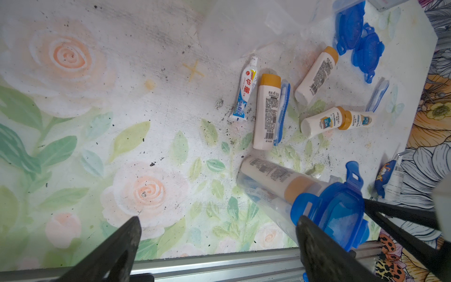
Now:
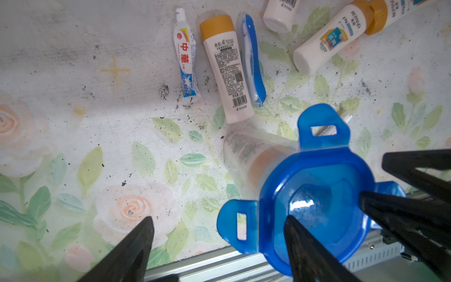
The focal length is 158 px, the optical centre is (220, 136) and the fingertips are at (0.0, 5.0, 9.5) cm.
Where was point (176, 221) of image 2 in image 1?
[179, 217]
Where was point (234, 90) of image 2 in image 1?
[269, 127]
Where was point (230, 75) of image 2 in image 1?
[271, 116]
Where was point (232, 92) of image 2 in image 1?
[267, 128]
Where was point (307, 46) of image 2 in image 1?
[312, 120]
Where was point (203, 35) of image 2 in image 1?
[262, 81]
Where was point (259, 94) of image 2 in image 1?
[278, 137]
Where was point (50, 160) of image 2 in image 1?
[97, 114]
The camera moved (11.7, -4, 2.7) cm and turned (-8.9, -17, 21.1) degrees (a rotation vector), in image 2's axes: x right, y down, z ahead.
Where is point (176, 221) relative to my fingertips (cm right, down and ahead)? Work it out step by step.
Same point in image 1: (179, 217)
Lens distortion: small
Corrected for the turn = (179, 217) rotated by (8.9, 17, -21.1) degrees = (252, 188)
Disparity in x = 252 - 176 = 76 px
Pixels from centre = 252 - 220 = 32 px
Depth = (focal length * move right - pixels from centre * move ahead) / disparity = (158 * 11.7 - 32 * 2.7) / 76 = (1848.6 - 86.4) / 76 = 1762.2 / 76 = 23.2 cm
Right of the camera ≈ -6.4 cm
Down from the camera ≈ 11.7 cm
Offset = (right, down, depth) - fingertips = (-6.4, 11.7, 23.2) - (0.0, 5.0, 9.5) = (-6.4, 6.7, 13.7) cm
Between the fingers? no
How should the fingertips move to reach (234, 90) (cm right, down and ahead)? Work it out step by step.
Same point in image 1: (269, 127)
Lens distortion: small
Corrected for the turn = (269, 127) rotated by (8.9, 17, -21.1) degrees = (316, 69)
Disparity in x = 316 - 234 = 82 px
Pixels from centre = 316 - 220 = 96 px
Depth = (focal length * move right - pixels from centre * move ahead) / disparity = (158 * 11.7 - 96 * 2.7) / 82 = (1848.6 - 259.2) / 82 = 1589.4 / 82 = 19.4 cm
Right of the camera ≈ 1.6 cm
Down from the camera ≈ -5.3 cm
Offset = (right, down, depth) - fingertips = (1.6, -5.3, 19.4) - (0.0, 5.0, 9.5) = (1.6, -10.3, 9.9) cm
Between the fingers? no
